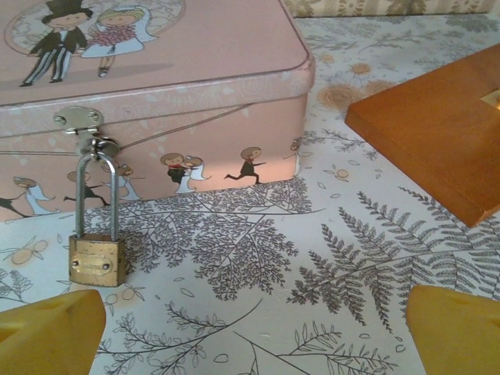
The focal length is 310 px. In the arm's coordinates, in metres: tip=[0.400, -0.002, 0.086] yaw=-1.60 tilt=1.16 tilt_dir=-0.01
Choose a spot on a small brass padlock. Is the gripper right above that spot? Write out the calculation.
Small brass padlock: at (96, 254)
Where the gripper would land: (261, 358)
Gap right in the picture ≈ -0.086 m
Gap up in the picture ≈ 0.046 m
Picture right, in the arm's axes = (cos(yaw), sin(yaw)) = (cos(-1.60), sin(-1.60)) = (-0.029, -1.000)
Picture up, in the arm's axes = (-sin(yaw), cos(yaw)) = (1.000, -0.029)
Move = gap right * picture right + gap up * picture up = -0.086 * (-0.029, -1.000) + 0.046 * (1.000, -0.029) = (0.048, 0.085) m
Goal = tip + move = (0.400, -0.002) + (0.048, 0.085) = (0.448, 0.083) m
Distance to move = sqrt(0.048^2 + 0.085^2) = 0.098 m
Lined up (within 0.02 m)? 0.098 >= 0.02, so no
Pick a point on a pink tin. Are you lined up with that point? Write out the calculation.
Pink tin: at (197, 85)
Where the gripper would land: (261, 358)
Gap right in the picture ≈ -0.025 m
Gap up in the picture ≈ 0.099 m
Picture right, in the arm's axes = (cos(yaw), sin(yaw)) = (cos(-1.60), sin(-1.60)) = (-0.029, -1.000)
Picture up, in the arm's axes = (-sin(yaw), cos(yaw)) = (1.000, -0.029)
Move = gap right * picture right + gap up * picture up = -0.025 * (-0.029, -1.000) + 0.099 * (1.000, -0.029) = (0.100, 0.022) m
Goal = tip + move = (0.400, -0.002) + (0.100, 0.022) = (0.500, 0.020) m
Distance to move = sqrt(0.100^2 + 0.022^2) = 0.102 m
Lined up (within 0.02 m)? 0.102 >= 0.02, so no
